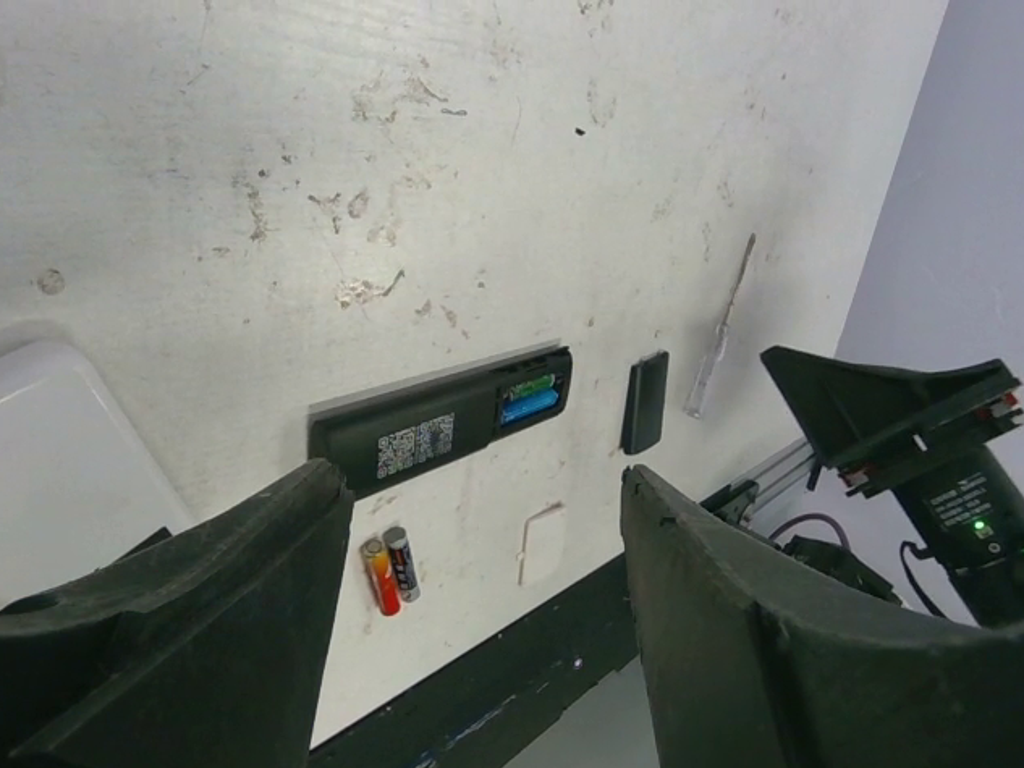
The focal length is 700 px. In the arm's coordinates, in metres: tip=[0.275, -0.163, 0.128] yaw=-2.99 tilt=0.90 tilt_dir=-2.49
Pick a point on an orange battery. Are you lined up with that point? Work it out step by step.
Orange battery: at (372, 550)
Going straight down, the gripper lands at: (209, 324)
Error right in the picture ≈ 0.048 m
Error up in the picture ≈ -0.122 m
Picture right, in the arm's axes = (cos(yaw), sin(yaw)) = (cos(-2.99), sin(-2.99)) = (-0.989, -0.151)
Picture up, in the arm's axes = (-sin(yaw), cos(yaw)) = (0.151, -0.989)
Move = error right * picture right + error up * picture up = 0.048 * (-0.989, -0.151) + (-0.122) * (0.151, -0.989) = (-0.066, 0.113) m
Target = tip + move = (0.275, -0.163) + (-0.066, 0.113) = (0.209, -0.050) m
Length of the move = sqrt((-0.066)^2 + 0.113^2) = 0.131 m
Lined up (within 0.02 m)? 0.131 >= 0.02, so no
